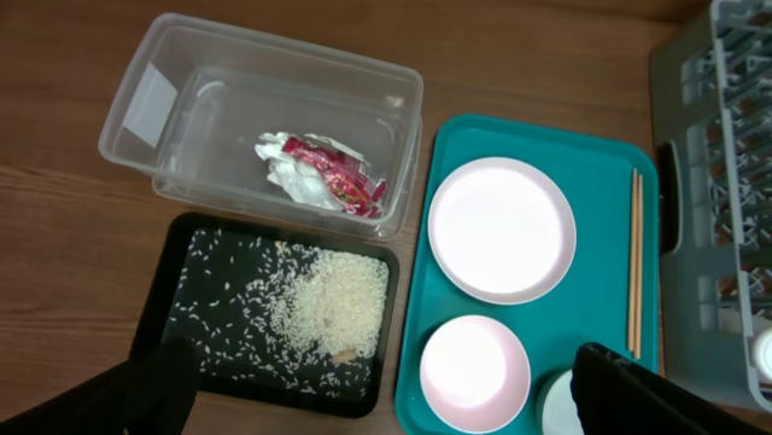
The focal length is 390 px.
The lateral offset of the large white plate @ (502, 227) from the gripper fingertips is 145 mm to the right.
The estimated depth of the large white plate from the camera is 500 mm.
